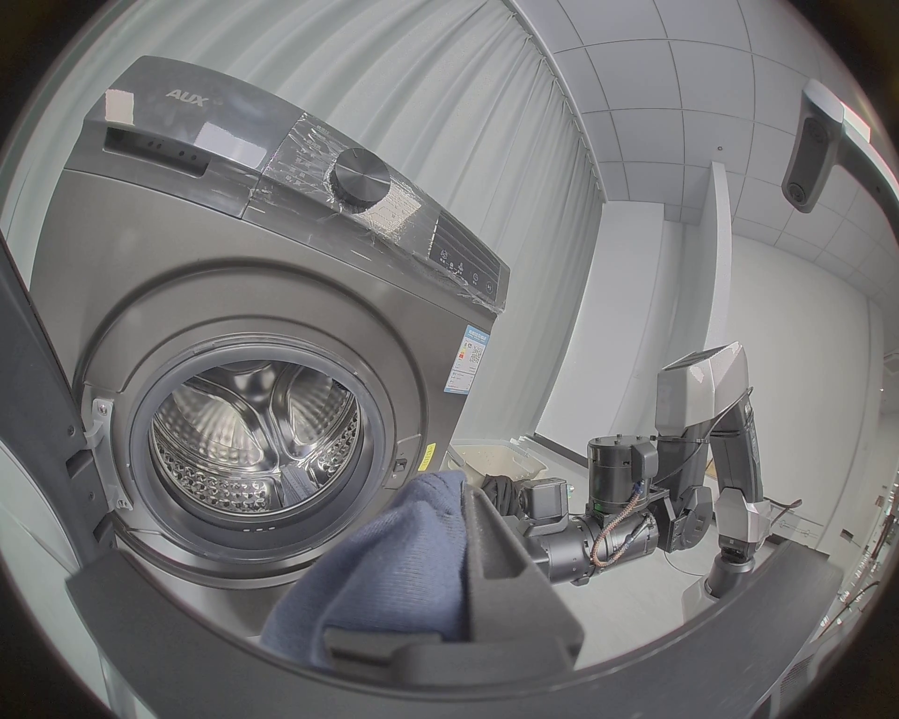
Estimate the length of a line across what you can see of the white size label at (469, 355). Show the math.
Actual size ≈ 10.9 cm
Endpoints: (455, 393), (479, 330)
Size in the image = √((479 - 455)² + (393 - 330)²) = 67 px
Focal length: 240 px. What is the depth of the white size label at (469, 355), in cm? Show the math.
Depth = focal length × actual size / size in the image = 240 × 10.9 / 67 = 39.0 cm
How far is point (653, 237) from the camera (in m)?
1.908
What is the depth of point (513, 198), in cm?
113.6
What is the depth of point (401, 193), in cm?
23.0
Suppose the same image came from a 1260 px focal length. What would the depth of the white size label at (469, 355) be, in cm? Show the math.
Depth = focal length × actual size / size in the image = 1260 × 10.9 / 67 = 205.0 cm
